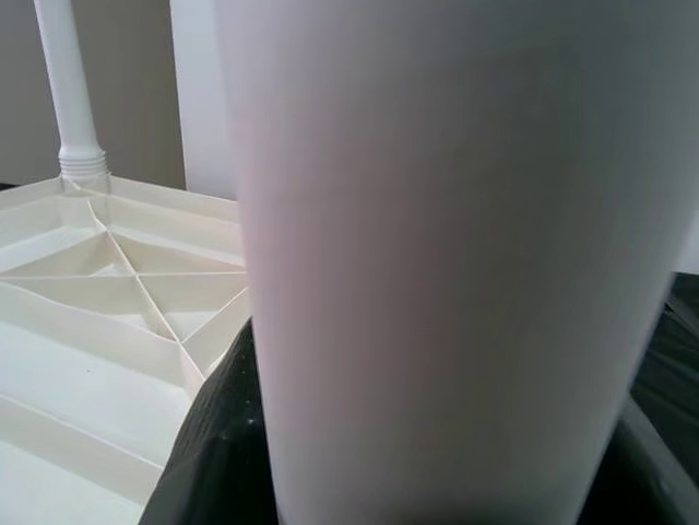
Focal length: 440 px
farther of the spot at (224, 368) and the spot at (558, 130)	the spot at (224, 368)
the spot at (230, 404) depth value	6 centimeters
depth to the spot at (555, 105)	4 centimeters
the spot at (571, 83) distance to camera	4 centimeters
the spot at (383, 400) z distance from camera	6 centimeters
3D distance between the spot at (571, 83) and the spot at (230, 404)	6 centimeters
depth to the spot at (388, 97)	4 centimeters
